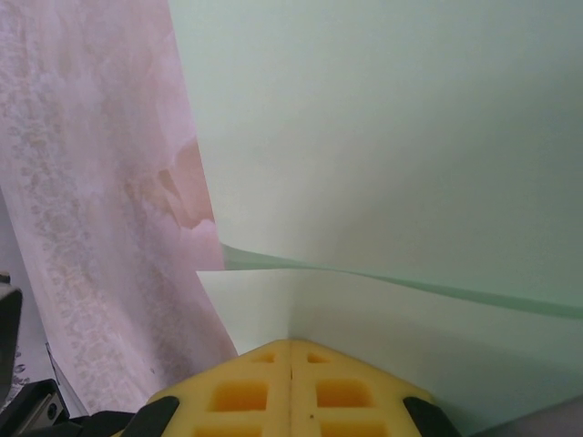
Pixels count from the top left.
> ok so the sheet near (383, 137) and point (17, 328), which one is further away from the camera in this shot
Point (17, 328) sits farther back.
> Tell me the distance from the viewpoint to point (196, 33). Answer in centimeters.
About 8.9 cm.
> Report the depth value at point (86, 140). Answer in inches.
Estimated at 6.6 in.
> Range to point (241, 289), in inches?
Somewhere near 4.0 in.
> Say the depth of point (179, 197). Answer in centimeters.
Point (179, 197) sits about 11.5 cm away.
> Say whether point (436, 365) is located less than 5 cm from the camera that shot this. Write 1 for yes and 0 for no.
0
